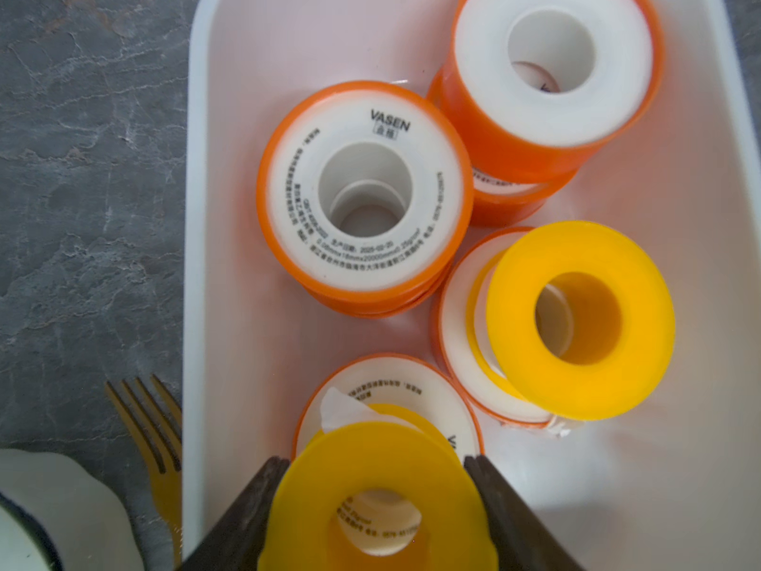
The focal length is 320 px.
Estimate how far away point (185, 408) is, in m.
0.08
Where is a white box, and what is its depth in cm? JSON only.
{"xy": [687, 484], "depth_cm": 10.8}
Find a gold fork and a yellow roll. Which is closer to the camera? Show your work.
Gold fork: pixel (160, 448), depth ≈ 14.2 cm
Yellow roll: pixel (592, 383), depth ≈ 9.7 cm
Comparison: 9.7 < 14.2
Answer: yellow roll
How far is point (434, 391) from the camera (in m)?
0.12
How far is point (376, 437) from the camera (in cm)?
8.0
